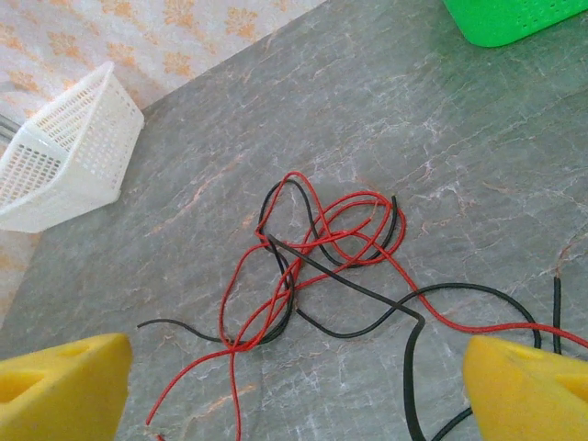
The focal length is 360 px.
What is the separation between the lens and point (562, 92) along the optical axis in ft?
0.882

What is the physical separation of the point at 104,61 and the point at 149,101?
101 millimetres

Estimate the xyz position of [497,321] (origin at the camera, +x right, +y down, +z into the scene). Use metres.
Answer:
(0.127, 0.066, 0.226)

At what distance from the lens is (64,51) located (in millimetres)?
612

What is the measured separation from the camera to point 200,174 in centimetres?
48.9

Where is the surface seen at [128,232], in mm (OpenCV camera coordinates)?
(-249, 23, 524)

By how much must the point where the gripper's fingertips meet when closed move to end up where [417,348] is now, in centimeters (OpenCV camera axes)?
(8.2, 5.4, 15.1)

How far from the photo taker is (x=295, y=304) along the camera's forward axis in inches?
12.29

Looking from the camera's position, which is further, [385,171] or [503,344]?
[385,171]

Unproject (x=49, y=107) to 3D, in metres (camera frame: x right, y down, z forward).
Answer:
(-0.494, -0.218, 0.707)

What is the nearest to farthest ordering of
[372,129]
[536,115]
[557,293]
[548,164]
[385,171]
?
[557,293], [548,164], [536,115], [385,171], [372,129]

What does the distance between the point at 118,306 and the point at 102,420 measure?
1.384 ft

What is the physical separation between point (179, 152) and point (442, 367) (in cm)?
46.5

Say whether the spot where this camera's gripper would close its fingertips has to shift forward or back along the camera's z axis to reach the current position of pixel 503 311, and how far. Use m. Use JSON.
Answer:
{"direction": "forward", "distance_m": 0.133}

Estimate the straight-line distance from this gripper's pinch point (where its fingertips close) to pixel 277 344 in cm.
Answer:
22.5

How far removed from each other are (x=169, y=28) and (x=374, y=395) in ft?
1.942

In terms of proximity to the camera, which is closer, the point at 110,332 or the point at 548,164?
the point at 548,164

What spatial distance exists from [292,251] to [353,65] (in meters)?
0.237

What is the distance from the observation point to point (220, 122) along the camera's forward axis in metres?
0.522

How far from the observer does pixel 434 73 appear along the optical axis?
34.5 cm

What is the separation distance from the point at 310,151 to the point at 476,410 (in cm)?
32.6

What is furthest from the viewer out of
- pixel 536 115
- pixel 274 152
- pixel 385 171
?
pixel 274 152

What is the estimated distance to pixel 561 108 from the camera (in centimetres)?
26.4

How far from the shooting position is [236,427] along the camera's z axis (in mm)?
291

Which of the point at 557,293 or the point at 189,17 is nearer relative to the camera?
the point at 557,293

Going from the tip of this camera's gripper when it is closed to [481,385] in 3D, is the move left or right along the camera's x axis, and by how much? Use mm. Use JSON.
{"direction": "right", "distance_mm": 44}

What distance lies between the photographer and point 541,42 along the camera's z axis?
11.70 inches
